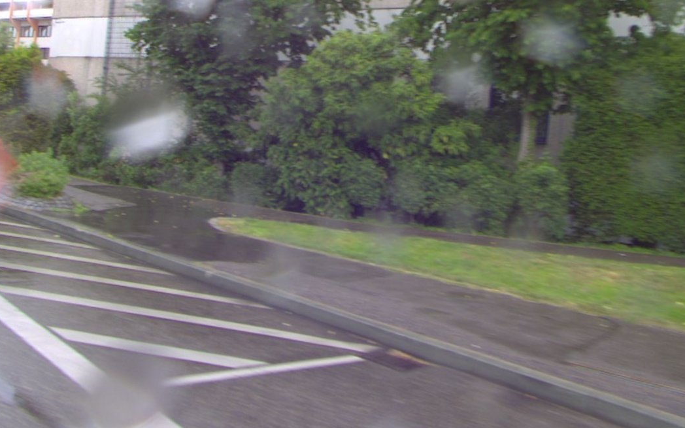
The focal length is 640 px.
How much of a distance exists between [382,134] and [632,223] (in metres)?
5.68

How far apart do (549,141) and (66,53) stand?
2053 centimetres

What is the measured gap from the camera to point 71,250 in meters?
9.01

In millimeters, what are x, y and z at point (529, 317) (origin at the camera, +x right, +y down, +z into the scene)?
(2150, 1134, 7701)

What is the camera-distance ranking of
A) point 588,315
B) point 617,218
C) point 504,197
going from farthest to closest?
point 504,197, point 617,218, point 588,315

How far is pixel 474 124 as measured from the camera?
15.1 metres

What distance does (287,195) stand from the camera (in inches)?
666

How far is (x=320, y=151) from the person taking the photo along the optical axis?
16165mm

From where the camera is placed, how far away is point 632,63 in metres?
13.5

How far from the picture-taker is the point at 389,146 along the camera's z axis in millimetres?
15368

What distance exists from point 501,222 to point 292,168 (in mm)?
7777

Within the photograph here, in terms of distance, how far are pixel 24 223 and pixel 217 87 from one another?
803 centimetres

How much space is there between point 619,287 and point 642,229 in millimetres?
4153

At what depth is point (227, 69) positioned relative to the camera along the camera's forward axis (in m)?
18.2

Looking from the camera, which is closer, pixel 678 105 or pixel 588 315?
pixel 588 315

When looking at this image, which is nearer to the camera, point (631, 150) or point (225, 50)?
point (631, 150)

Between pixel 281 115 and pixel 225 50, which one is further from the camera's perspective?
pixel 225 50

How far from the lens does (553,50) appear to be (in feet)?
44.4

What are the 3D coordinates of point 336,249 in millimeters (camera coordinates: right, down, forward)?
(-115, 570, 11170)

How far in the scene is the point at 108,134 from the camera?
21.7 meters

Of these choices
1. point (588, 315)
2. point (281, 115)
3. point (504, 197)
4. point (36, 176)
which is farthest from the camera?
point (281, 115)

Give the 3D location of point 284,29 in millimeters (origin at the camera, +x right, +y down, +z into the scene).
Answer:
(-1502, -4582, 16259)

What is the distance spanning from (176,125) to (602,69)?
1242 cm
